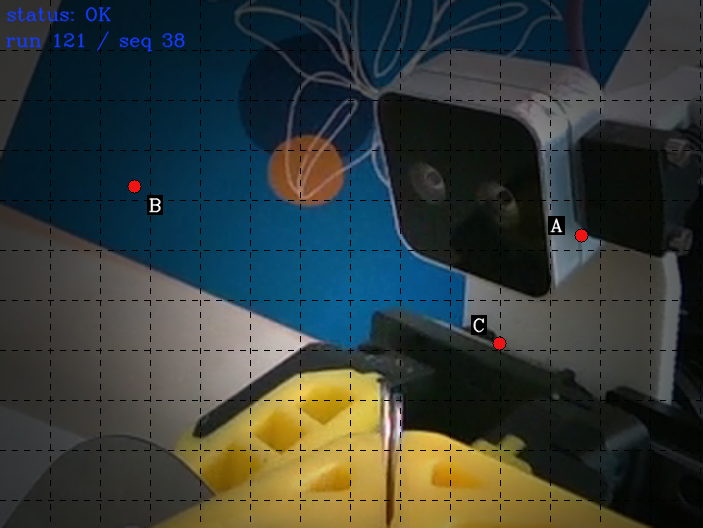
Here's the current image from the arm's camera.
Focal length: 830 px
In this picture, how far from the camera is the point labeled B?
68.3 cm
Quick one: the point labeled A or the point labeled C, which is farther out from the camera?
The point labeled C
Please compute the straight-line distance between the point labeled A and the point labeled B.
57.3 cm
